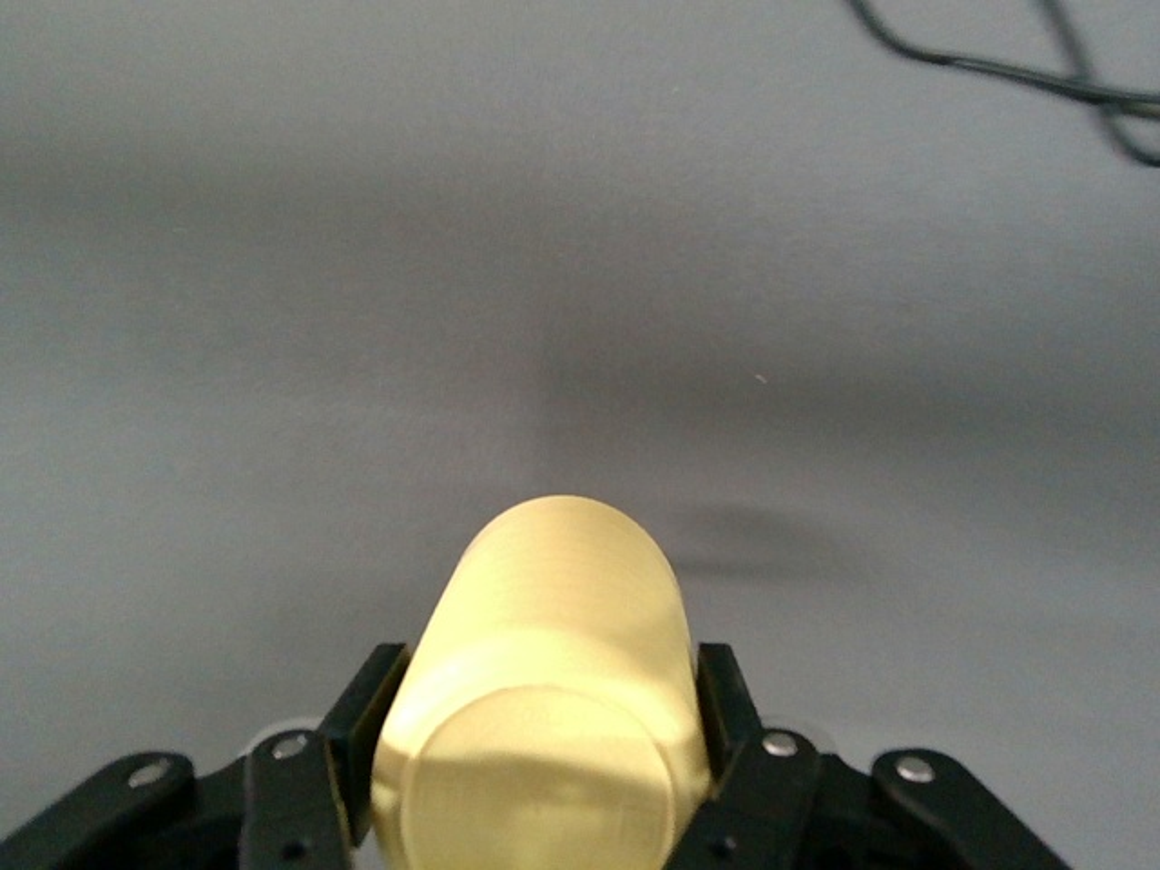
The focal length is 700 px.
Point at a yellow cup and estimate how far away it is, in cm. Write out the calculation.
Position in the image: (541, 744)
Edges: (403, 683), (693, 683)
Span in pixels = 693 − 403 = 290 px
True span ≈ 5.3 cm
Distance = focal length × true span ÷ span in pixels = 700 × 5.3 ÷ 290 = 12.8 cm
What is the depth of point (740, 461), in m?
0.28
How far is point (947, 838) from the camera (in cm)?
8.9
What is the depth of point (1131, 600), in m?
0.27
